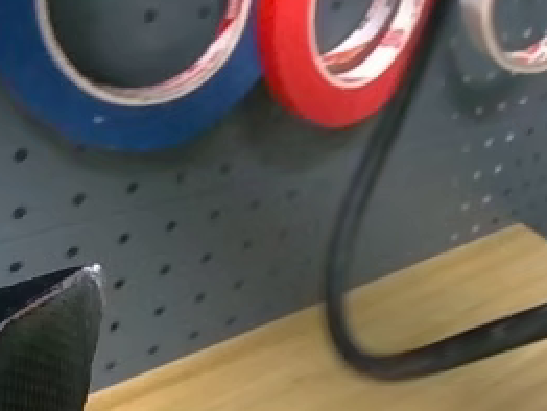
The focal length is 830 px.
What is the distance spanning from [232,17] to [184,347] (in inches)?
6.99

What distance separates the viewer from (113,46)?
29.4 cm

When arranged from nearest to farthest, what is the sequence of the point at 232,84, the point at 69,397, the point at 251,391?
1. the point at 69,397
2. the point at 232,84
3. the point at 251,391

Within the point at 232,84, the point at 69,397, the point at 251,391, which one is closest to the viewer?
the point at 69,397

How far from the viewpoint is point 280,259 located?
0.426m

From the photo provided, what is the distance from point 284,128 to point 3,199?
130 mm

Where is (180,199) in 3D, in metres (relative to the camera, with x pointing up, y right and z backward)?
(0.003, -0.040, -0.358)

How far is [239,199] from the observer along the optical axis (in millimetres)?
382

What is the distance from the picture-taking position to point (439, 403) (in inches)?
16.60

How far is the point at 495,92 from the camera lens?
1.560 feet

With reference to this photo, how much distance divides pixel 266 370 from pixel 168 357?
50mm

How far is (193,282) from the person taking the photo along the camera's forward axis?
393 mm

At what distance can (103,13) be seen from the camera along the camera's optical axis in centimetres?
28.3

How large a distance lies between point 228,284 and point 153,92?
0.452ft

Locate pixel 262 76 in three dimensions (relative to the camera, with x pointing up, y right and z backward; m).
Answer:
(0.054, -0.005, -0.345)

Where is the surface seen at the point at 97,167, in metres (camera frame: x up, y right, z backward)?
(0.014, -0.068, -0.319)

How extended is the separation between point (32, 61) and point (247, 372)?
8.23 inches

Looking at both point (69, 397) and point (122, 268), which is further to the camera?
point (122, 268)

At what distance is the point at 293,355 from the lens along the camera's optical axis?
43.2cm

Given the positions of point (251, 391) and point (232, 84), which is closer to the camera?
point (232, 84)

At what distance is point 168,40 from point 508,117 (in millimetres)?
267

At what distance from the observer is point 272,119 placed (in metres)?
0.365
